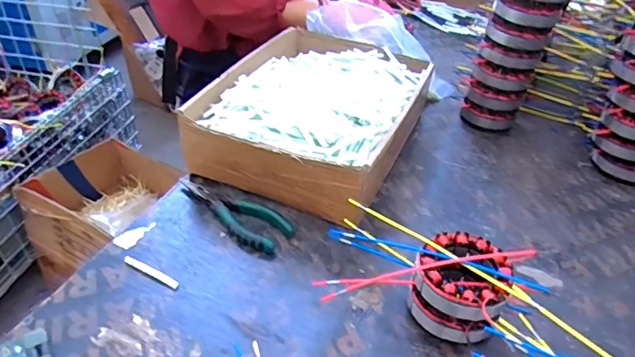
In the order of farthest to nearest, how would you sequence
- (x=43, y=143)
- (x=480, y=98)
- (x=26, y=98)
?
(x=26, y=98) → (x=43, y=143) → (x=480, y=98)

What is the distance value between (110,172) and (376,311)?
86.3cm

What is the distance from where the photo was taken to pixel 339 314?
0.466 m

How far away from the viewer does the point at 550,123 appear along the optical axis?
2.520 ft

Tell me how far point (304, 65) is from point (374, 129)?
0.611ft

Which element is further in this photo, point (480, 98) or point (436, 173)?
point (480, 98)

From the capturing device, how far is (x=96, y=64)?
1276 millimetres

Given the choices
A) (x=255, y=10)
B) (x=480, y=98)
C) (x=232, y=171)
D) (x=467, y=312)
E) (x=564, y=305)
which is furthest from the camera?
(x=255, y=10)

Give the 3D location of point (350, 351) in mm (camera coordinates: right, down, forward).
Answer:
(29, 156, 438)

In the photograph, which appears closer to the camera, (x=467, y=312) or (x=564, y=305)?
(x=467, y=312)

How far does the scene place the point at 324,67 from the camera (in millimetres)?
726

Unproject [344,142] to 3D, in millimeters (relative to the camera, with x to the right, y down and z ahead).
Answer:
(32, -42, 564)

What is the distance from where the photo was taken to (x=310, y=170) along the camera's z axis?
51.9 centimetres

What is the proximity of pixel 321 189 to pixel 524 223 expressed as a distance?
256 millimetres

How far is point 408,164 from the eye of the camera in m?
0.672

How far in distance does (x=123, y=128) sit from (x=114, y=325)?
3.162 ft

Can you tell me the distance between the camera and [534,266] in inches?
21.10

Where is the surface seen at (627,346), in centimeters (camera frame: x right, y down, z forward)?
(29.2, 15.8, 45.7)

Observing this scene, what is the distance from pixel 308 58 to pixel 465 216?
1.085ft

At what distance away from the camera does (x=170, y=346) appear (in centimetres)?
43.0

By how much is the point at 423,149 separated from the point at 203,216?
32.8cm

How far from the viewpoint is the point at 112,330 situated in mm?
442

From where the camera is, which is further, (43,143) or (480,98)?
(43,143)
